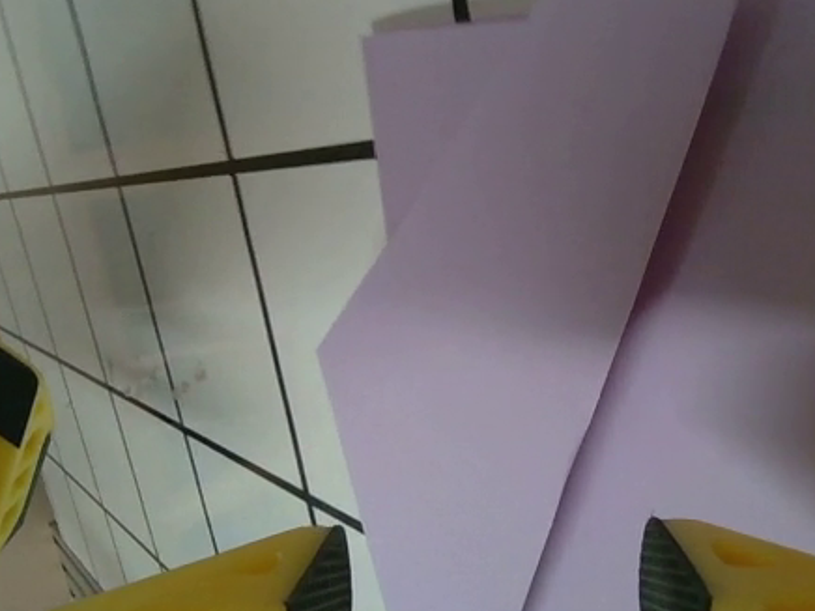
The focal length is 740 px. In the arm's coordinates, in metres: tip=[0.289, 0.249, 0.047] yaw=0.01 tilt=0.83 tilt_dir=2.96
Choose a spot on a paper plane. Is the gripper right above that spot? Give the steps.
Paper plane: pixel (630, 301)
Where the gripper would land: (664, 453)
Gap right in the image ~ -0.006 m
Gap up in the image ~ 0.024 m
Image right, in the arm's axes = (cos(yaw), sin(yaw)) = (cos(0.01), sin(0.01)) = (1.000, 0.010)
Image up, in the arm's axes = (-sin(yaw), cos(yaw)) = (-0.010, 1.000)
Move = gap right * image right + gap up * image up = -0.006 * (1.000, 0.010) + 0.024 * (-0.010, 1.000) = (-0.006, 0.024) m
Goal = tip + move = (0.289, 0.249) + (-0.006, 0.024) = (0.283, 0.273) m
Length of the move = sqrt((-0.006)**2 + 0.024**2) = 0.025 m
Lined up (within 0.02 m)? 0.025 >= 0.02, so no
